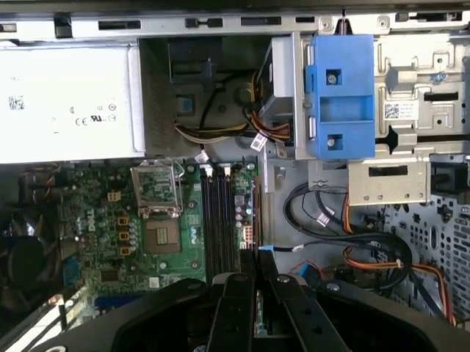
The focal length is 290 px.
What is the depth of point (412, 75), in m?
0.197
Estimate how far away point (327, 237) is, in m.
0.349
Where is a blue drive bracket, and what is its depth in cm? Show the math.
Location: (340, 76)
Edge pixels: (339, 35), (341, 158)
Size in the image = sqrt((341 - 339)^2 + (158 - 35)^2) = 123 px
Real size ≈ 8.2 cm
Depth = focal length * real size / size in the image = 290 * 8.2 / 123 = 19.3 cm
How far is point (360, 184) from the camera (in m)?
0.207
